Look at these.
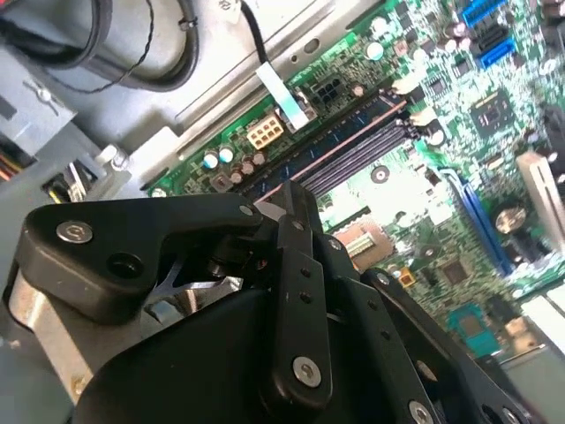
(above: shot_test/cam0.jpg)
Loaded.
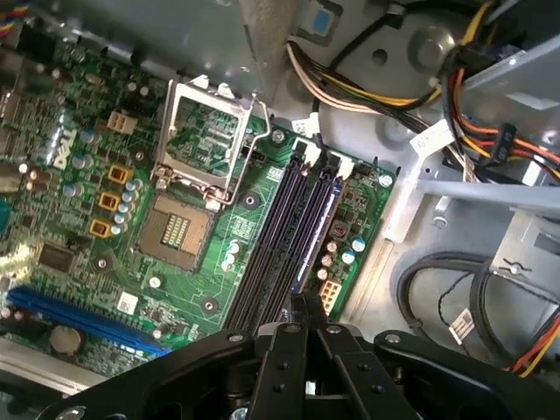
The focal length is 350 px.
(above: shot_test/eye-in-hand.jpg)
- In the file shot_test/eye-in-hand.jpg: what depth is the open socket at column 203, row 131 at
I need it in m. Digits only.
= 0.213
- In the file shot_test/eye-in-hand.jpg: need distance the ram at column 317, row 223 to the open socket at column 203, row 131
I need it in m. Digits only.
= 0.090
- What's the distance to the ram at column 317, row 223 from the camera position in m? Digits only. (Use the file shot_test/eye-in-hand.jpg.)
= 0.214
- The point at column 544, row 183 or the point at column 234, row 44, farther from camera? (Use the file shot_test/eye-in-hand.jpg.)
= point at column 544, row 183
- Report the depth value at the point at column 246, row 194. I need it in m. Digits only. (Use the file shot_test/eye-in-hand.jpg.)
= 0.217
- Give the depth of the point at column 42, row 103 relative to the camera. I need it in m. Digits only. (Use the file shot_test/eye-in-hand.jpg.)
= 0.212
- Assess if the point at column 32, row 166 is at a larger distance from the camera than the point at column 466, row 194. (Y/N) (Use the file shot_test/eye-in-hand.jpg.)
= Y
